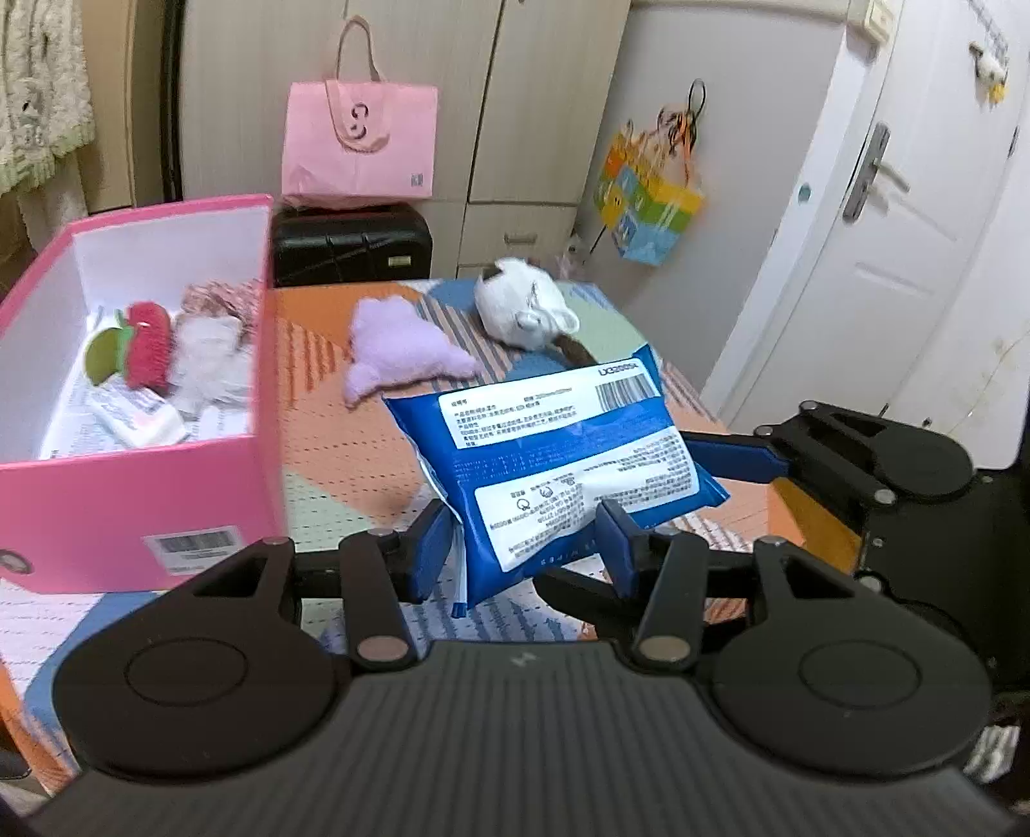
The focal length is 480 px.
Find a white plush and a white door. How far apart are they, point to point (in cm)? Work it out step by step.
White plush: at (522, 303), depth ≈ 38.2 cm
White door: at (870, 258), depth ≈ 82.2 cm
Difference in the image plane ≈ 80.4 cm
Depth difference = 82.2 - 38.2 = 44.0 cm
Total distance = √(difference in the image plane² + depth difference²) = √(80.4² + 44.0²) = 91.7 cm
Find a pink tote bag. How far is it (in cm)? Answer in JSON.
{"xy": [361, 142], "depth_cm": 82.0}
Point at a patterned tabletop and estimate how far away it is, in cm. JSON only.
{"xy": [335, 451], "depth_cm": 29.7}
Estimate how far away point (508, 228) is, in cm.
125.2
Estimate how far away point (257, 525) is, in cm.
18.6
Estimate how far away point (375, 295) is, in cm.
45.0
